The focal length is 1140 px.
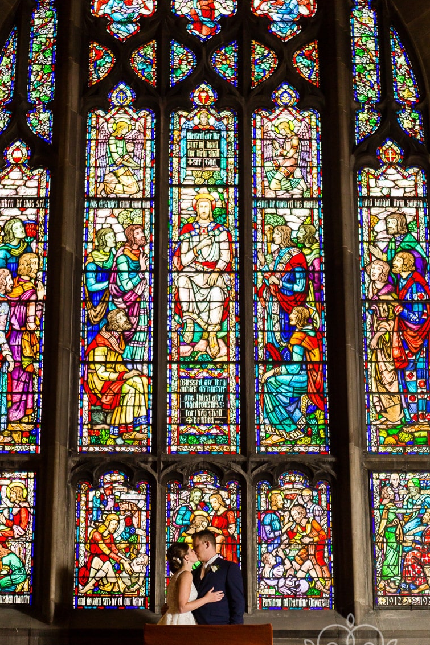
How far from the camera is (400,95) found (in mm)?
9228

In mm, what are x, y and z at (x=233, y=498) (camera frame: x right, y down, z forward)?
(132, 1233, 7967)

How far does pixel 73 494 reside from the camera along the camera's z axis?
794 centimetres

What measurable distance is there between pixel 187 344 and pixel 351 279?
1.31 meters

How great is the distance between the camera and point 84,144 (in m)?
8.93

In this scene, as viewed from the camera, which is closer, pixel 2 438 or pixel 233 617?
pixel 233 617

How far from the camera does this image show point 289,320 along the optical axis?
8461mm

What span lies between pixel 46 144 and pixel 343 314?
2.68 metres

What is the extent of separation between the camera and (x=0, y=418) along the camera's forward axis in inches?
320

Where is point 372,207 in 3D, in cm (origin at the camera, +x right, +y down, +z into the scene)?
(122, -89, 885)

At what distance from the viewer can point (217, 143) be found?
8.98m

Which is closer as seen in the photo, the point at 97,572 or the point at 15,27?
the point at 97,572

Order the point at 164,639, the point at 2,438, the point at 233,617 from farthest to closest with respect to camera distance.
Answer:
1. the point at 2,438
2. the point at 233,617
3. the point at 164,639

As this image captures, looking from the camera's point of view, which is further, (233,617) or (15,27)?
(15,27)

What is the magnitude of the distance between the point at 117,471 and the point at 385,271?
8.29ft

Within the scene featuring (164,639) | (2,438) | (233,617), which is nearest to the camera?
(164,639)

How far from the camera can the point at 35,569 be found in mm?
7721

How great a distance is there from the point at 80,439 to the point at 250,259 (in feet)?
6.10

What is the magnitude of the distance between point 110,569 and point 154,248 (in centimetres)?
242

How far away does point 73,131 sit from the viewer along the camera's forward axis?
8810mm

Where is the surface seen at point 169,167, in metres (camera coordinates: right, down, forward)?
(-0.35, -1.20, 8.88)

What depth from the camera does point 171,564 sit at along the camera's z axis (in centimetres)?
694

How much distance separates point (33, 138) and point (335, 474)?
11.5ft
